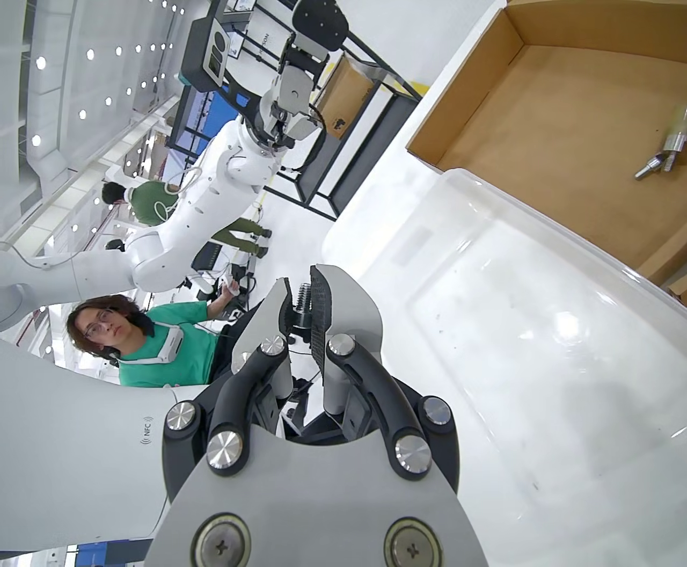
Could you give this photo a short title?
Robot gripper at work

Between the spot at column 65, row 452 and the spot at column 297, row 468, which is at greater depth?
the spot at column 65, row 452

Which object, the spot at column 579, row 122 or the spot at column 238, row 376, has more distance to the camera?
the spot at column 579, row 122

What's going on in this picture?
A robot gripper holds a small dark threaded part beside a clear plastic bin and a cardboard box, with a white robot arm and people in the background.

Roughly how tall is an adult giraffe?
About 4.5 to 5.5 metres

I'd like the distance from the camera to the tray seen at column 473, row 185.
33.8 cm

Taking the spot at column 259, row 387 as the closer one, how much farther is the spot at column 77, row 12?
259.8 cm

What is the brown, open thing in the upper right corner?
It's an open cardboard box.

